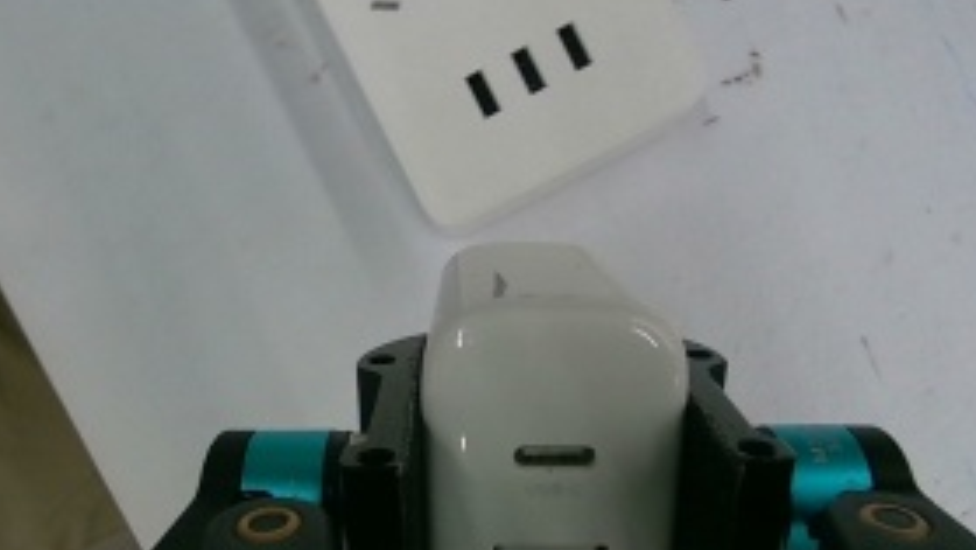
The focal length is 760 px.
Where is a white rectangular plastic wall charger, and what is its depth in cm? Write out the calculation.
Pixel: (554, 362)
Edge pixels: (428, 472), (676, 472)
Span in the image = 676 - 428 = 248 px
Real span ≈ 3.0 cm
Distance from the camera = focal length × real span / span in the image = 760 × 3.0 / 248 = 9.2 cm
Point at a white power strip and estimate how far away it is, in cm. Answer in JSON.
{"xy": [519, 50], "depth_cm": 20.5}
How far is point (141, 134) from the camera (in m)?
0.238
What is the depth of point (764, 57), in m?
0.233
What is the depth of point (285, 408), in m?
0.243
